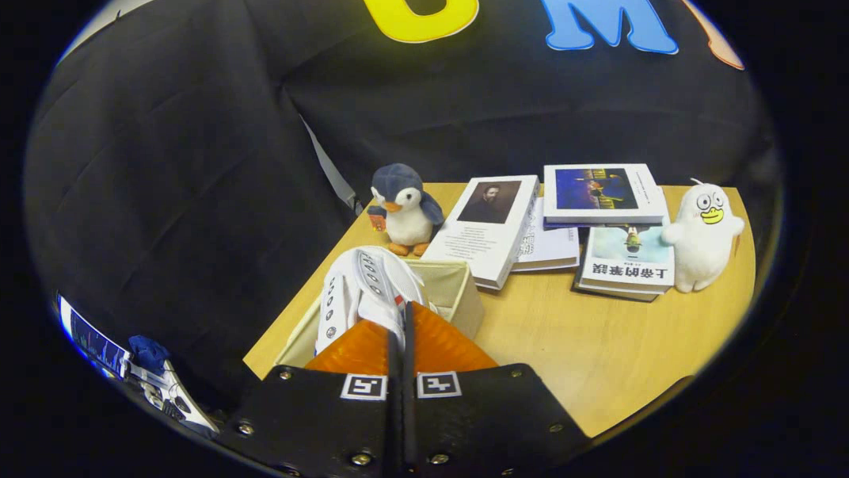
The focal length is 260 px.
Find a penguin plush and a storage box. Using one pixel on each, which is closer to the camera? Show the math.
Penguin plush: at (413, 210), depth ≈ 51.0 cm
Storage box: at (451, 291), depth ≈ 35.1 cm
Depths: 35.1 < 51.0
Closer: storage box
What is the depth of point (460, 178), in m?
0.82
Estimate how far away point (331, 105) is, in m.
0.84
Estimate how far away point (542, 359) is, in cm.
27.8
